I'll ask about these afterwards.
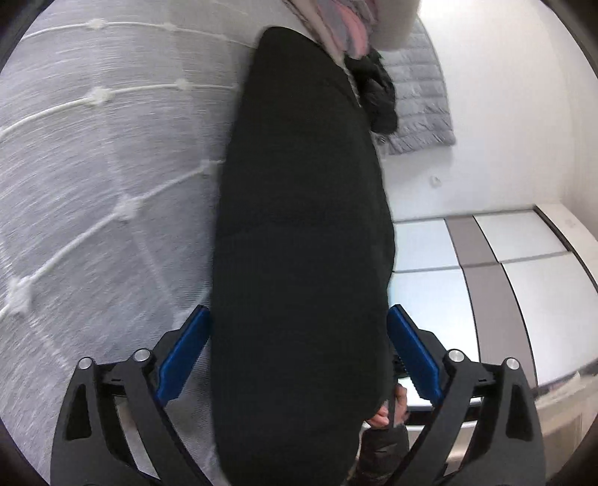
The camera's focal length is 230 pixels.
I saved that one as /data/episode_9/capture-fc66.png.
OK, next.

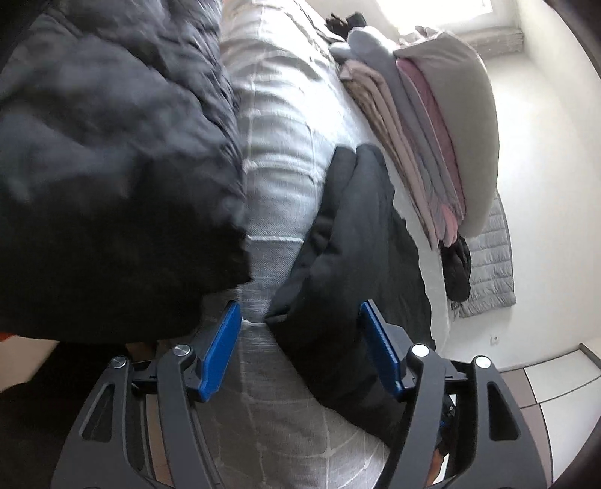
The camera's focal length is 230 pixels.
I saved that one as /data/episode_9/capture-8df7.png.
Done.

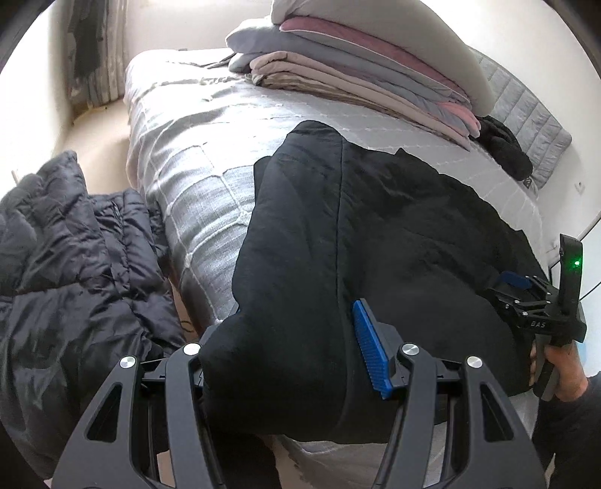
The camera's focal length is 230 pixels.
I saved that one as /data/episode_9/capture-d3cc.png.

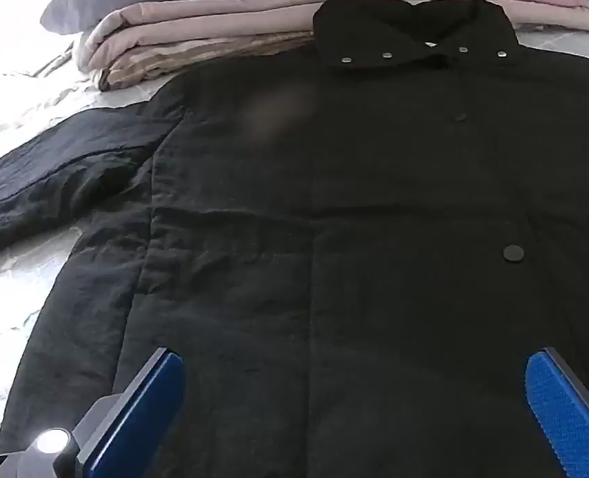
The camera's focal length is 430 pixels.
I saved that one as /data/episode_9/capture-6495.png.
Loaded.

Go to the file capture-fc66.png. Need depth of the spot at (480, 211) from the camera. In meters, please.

1.69

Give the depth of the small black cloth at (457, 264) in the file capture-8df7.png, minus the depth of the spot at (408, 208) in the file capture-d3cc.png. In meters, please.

1.01

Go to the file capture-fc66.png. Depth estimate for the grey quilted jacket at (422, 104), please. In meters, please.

1.35

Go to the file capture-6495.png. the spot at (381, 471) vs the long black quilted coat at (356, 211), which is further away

long black quilted coat at (356, 211)

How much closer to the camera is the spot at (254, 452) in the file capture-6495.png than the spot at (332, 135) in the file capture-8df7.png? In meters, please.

0.11

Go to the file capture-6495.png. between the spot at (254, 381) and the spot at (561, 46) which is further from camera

spot at (561, 46)

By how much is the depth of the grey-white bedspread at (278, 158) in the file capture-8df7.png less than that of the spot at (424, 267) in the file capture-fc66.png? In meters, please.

1.23

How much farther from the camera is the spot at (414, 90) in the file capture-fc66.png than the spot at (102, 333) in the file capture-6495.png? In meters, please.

1.07

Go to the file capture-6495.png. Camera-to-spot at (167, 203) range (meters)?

0.31

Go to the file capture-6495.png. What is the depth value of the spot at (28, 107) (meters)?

0.54

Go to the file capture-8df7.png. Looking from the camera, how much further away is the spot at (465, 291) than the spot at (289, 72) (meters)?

0.97

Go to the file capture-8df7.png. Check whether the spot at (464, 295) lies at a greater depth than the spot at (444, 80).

yes

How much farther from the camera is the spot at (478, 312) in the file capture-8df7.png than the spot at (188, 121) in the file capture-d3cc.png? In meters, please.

1.24

